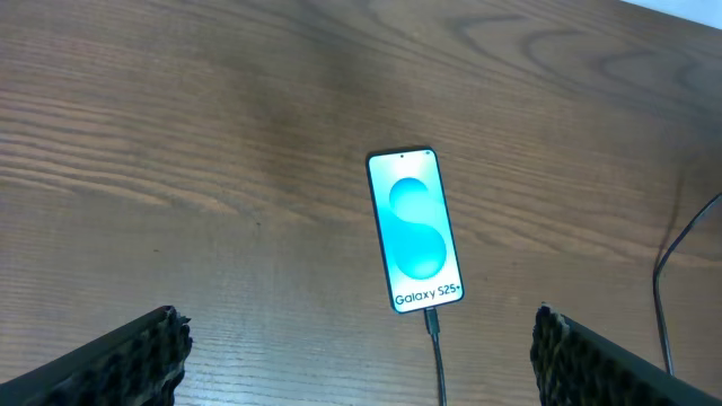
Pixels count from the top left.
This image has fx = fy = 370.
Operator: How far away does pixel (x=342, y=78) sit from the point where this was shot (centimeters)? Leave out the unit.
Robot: 38.2
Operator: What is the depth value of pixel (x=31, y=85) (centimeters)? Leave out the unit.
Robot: 31.7
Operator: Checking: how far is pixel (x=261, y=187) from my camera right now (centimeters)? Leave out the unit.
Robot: 34.6
